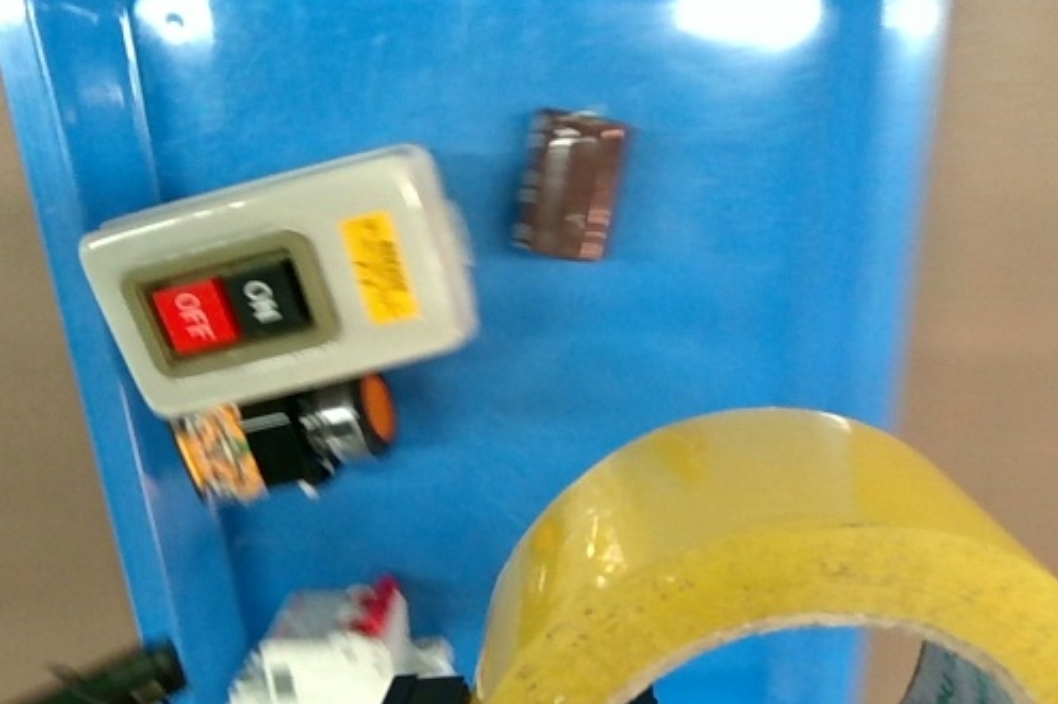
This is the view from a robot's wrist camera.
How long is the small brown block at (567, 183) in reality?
1.7 inches

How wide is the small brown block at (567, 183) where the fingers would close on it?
1.1 inches

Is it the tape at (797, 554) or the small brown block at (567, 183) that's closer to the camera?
the tape

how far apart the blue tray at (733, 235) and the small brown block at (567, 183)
2.5 inches

